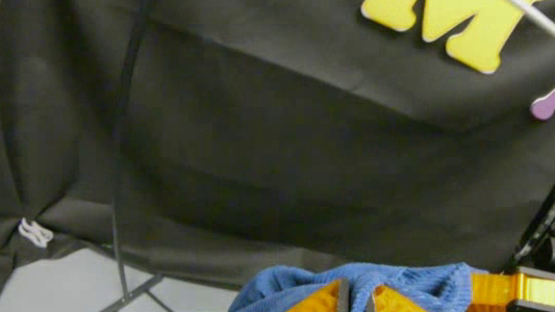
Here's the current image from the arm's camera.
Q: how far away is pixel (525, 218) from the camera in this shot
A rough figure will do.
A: About 713mm
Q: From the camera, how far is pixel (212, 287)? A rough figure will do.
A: About 1096mm
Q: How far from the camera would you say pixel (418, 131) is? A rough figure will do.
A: About 668mm
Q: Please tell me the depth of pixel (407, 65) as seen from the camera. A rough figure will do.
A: About 569mm
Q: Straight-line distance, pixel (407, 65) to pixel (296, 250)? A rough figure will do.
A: About 710mm
